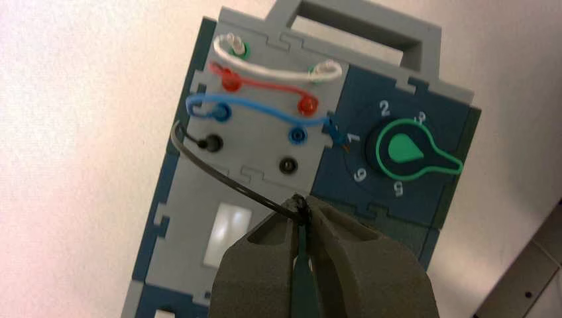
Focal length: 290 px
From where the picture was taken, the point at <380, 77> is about 8.4 in away.
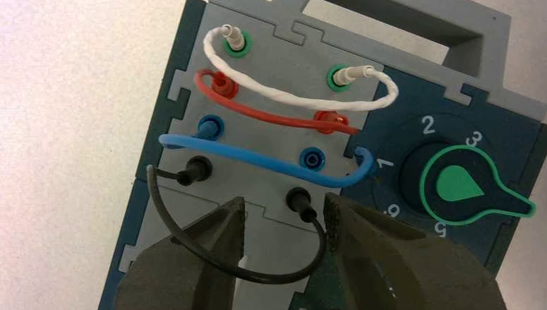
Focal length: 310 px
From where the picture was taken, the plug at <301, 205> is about 6.4 in away.
